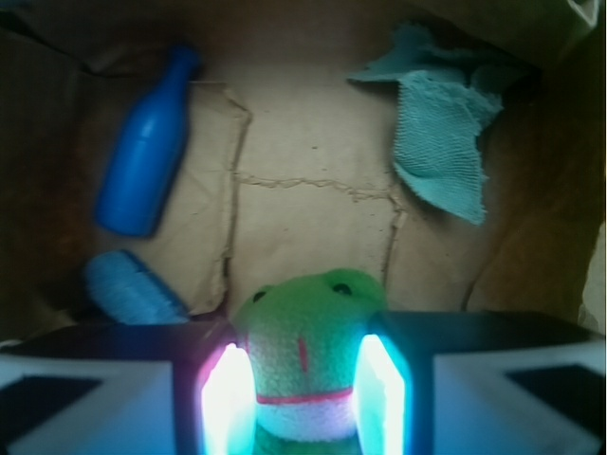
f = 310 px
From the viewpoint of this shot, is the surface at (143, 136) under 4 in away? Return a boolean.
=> false
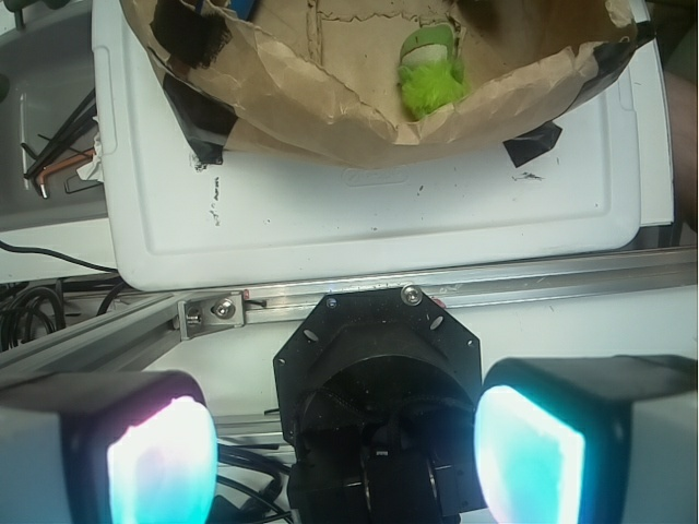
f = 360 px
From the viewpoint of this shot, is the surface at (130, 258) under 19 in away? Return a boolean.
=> true
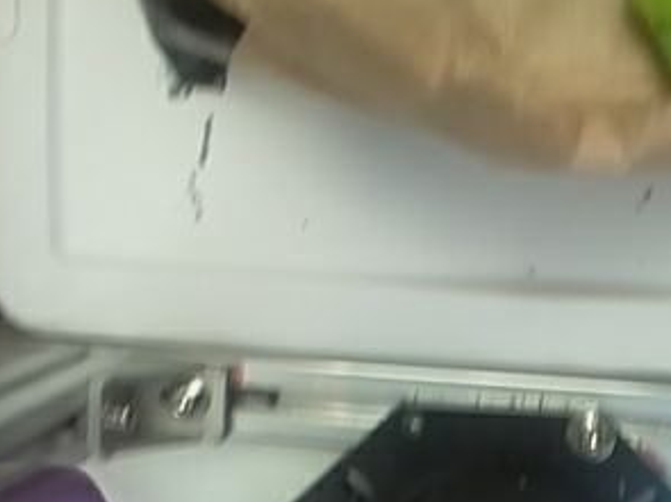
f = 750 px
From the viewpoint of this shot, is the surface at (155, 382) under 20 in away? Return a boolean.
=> true
